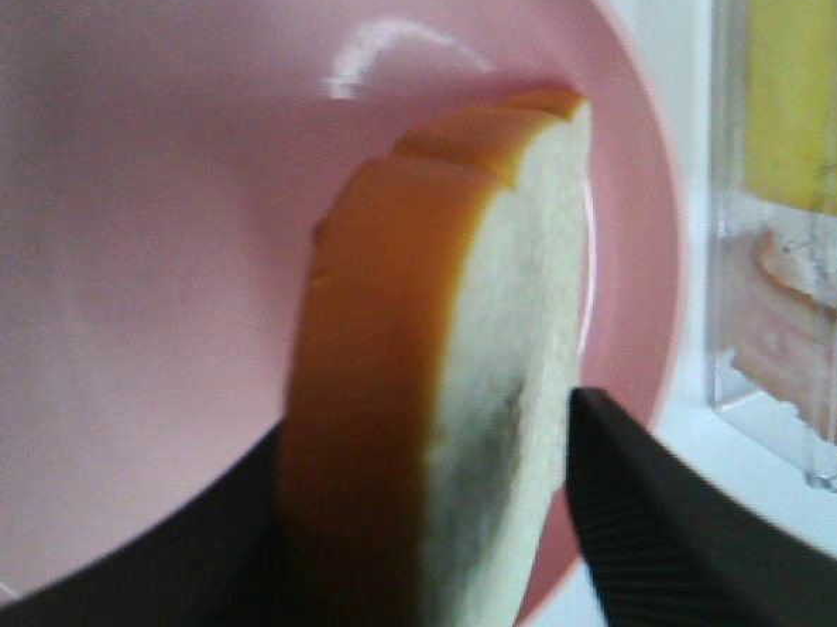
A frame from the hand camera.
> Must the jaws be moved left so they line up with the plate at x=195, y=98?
Yes.
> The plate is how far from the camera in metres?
0.150 m.
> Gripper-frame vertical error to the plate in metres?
Up by 0.051 m.
